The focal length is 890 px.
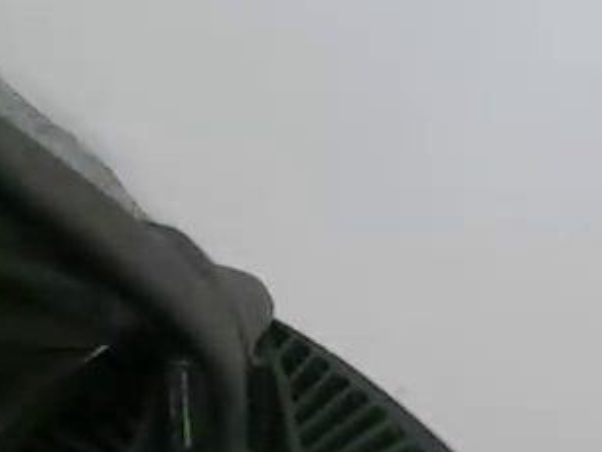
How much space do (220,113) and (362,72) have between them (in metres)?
0.05

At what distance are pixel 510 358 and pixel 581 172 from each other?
0.296 ft

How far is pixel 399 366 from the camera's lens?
0.38 metres

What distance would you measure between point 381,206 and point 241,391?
222 mm

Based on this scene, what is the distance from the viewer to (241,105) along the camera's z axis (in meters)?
0.32

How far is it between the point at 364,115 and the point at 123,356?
0.695ft

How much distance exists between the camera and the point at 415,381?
387 mm

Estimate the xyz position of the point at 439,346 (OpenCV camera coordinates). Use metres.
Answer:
(0.058, 0.050, 0.375)

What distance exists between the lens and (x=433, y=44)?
30.6cm

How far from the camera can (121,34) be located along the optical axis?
30.7 cm

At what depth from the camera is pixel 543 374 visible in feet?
1.24

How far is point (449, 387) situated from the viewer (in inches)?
15.26

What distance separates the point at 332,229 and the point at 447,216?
44 millimetres

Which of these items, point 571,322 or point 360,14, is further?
point 571,322

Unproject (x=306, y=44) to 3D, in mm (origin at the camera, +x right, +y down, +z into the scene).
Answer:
(2, -63, 307)

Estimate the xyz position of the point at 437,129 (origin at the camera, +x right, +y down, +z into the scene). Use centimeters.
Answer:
(4.9, -3.5, 32.1)

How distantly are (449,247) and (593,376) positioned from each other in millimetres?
87

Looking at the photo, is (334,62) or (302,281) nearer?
(334,62)

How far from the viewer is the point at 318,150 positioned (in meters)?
0.33

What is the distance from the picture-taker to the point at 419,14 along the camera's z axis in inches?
11.90

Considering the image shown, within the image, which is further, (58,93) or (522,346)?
(522,346)
